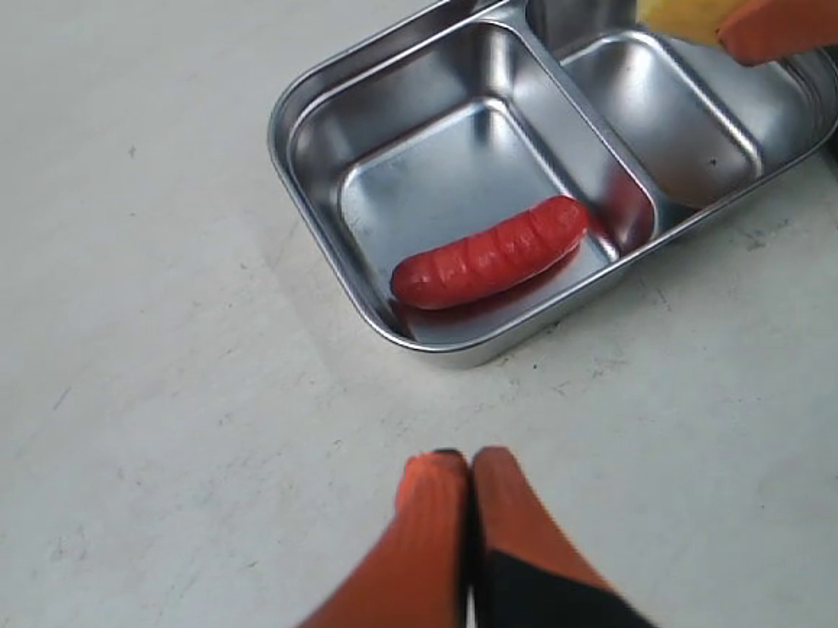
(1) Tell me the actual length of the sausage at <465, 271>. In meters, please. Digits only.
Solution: 0.095
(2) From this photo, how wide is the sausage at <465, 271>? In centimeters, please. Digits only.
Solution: 2.9
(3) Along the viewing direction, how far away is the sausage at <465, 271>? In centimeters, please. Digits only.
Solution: 31.2
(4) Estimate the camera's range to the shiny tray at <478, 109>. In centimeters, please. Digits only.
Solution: 37.0
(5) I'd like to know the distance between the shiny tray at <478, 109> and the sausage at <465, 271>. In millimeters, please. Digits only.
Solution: 105
